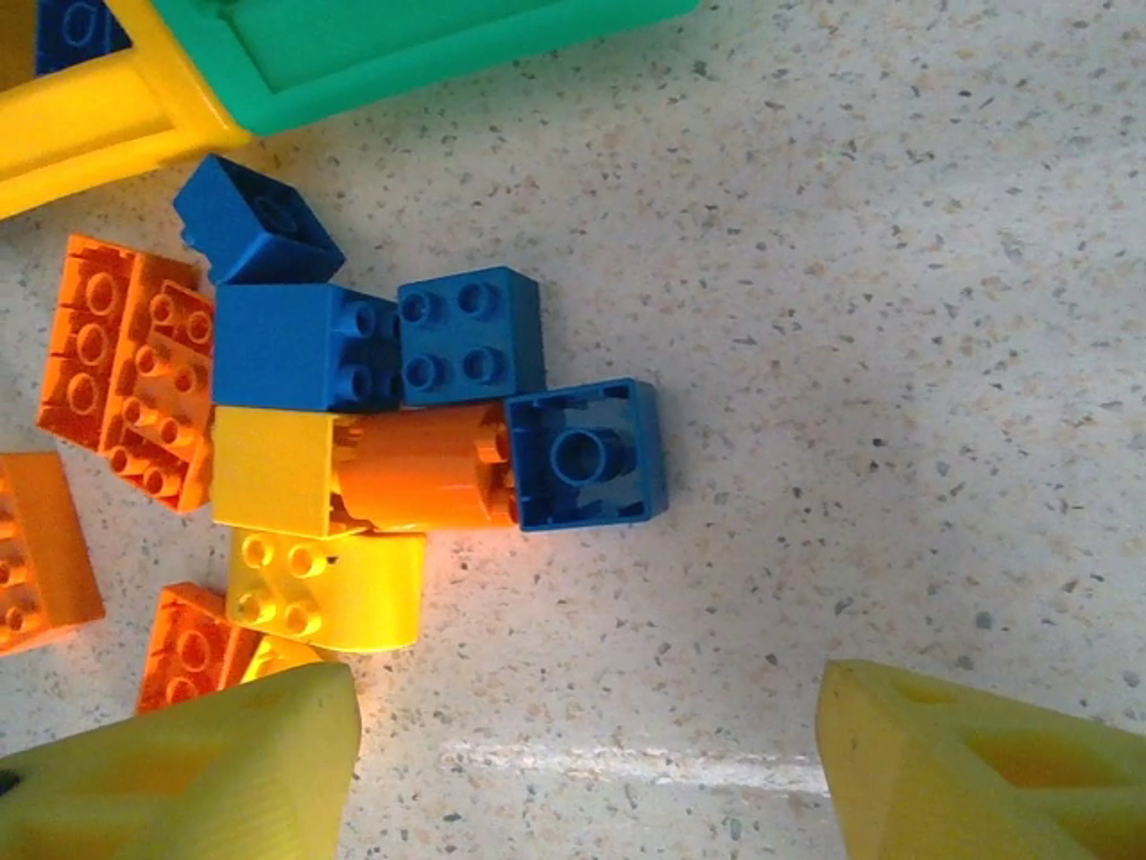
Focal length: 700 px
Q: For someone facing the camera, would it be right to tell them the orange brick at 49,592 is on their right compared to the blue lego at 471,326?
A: yes
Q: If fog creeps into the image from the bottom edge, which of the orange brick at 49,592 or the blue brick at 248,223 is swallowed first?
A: the orange brick
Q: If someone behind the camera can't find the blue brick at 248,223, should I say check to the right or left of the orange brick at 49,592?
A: right
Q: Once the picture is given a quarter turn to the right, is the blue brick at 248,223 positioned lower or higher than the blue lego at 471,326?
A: higher
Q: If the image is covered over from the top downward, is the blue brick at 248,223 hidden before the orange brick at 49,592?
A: yes
